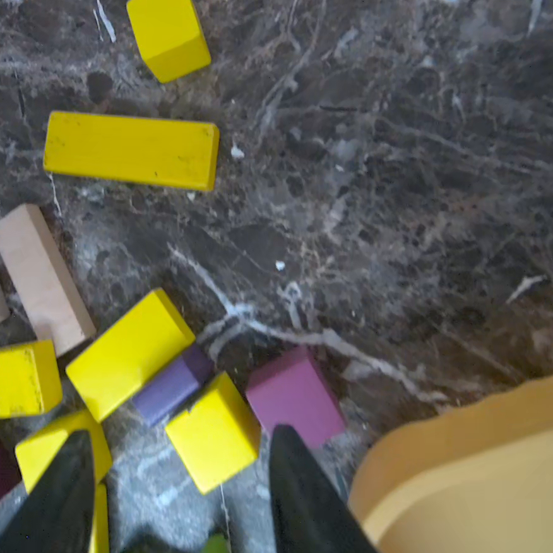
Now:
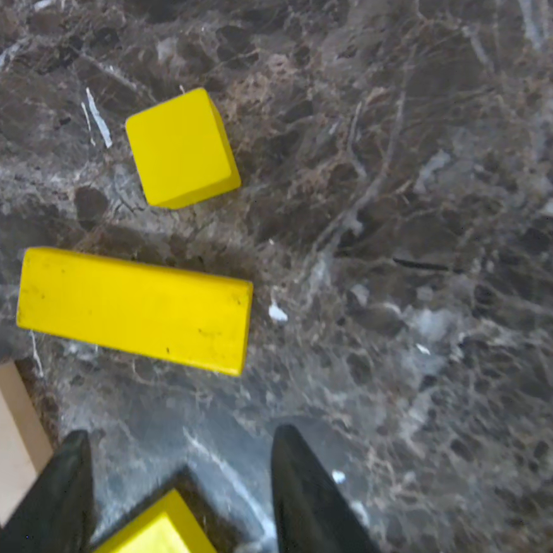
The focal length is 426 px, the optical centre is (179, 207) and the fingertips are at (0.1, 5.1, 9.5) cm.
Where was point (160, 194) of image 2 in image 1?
[151, 49]
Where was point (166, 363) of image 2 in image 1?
[155, 194]
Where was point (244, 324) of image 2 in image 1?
[210, 149]
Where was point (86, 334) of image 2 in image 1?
[96, 171]
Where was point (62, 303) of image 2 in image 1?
[77, 148]
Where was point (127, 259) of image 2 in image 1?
[127, 116]
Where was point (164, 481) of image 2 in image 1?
[152, 283]
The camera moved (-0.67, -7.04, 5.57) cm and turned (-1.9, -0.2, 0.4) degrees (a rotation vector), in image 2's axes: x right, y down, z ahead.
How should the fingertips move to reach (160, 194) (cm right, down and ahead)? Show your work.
Match in image 1: (151, 49)
Lens distortion: small, but non-square pixels can throw off triangulation
Depth by eye ≈ 14.1 cm
Right of the camera = (x − centre x) × depth / focal length = (160 − 179) × 14.1 / 426 = -0.6 cm
Down from the camera = (y − centre y) × depth / focal length = (194 − 207) × 14.1 / 426 = -0.4 cm
From the fingertips = (right, down, depth) − fingertips = (-0.6, -0.4, 14.1) − (0.1, 5.1, 9.5) = (-0.7, -5.5, 4.6) cm
Between the fingers? no
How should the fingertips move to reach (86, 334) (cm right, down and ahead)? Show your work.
Match in image 1: (96, 171)
Lens distortion: small
Corrected for the turn = (96, 171) rotated by (1.9, 0.2, -0.4) degrees = (97, 157)
Shift in y = 157 − 334 = -177 px
Pixels from centre = 157 − 207 = -50 px
Depth = (focal length × move down − pixels from centre × move ahead) / shift = (426 × (-7.04) − (-50) × 5.57) / (-177) = (-2999.04 − (-278.5)) / (-177) = -2720.54 / (-177) = 15.4 cm
Right of the camera ≈ -3.4 cm
Down from the camera ≈ 4.3 cm
From the fingertips = (right, down, depth) − fingertips = (-3.4, 4.3, 15.4) − (0.1, 5.1, 9.5) = (-3.5, -0.8, 5.9) cm
Between the fingers? no
